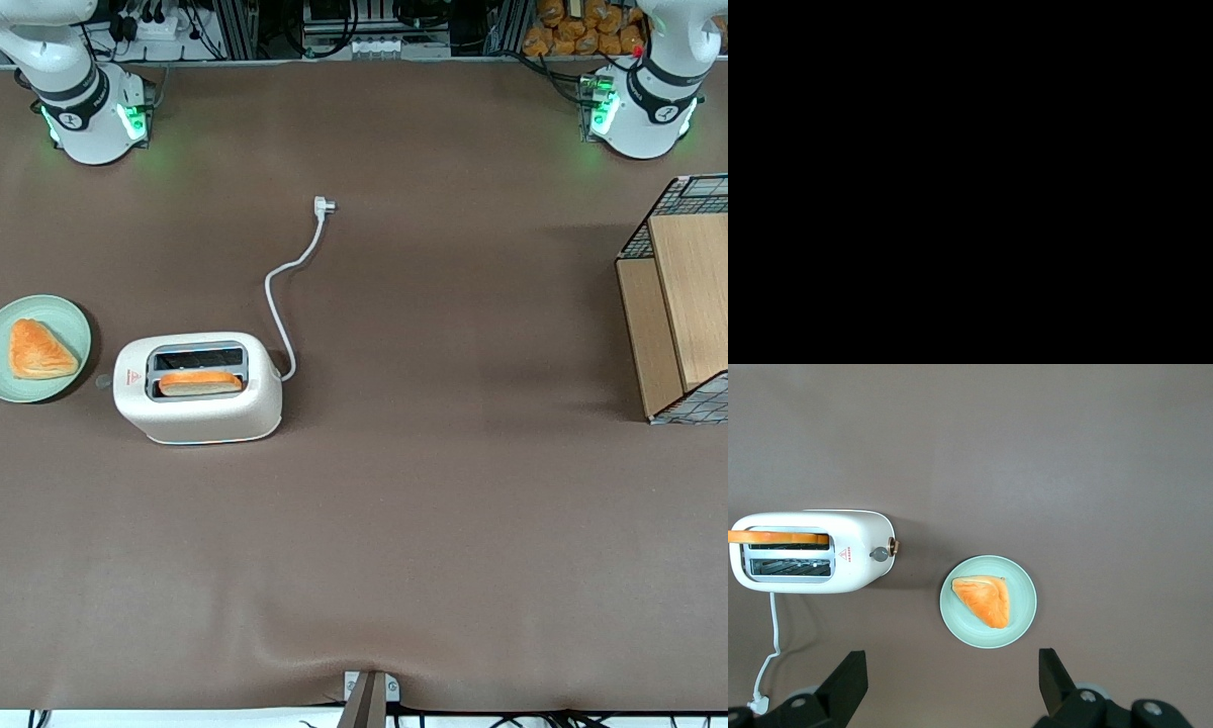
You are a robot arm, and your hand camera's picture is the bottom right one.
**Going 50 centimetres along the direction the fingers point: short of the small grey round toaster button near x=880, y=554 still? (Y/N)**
N.

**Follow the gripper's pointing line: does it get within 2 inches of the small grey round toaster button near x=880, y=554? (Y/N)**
N.

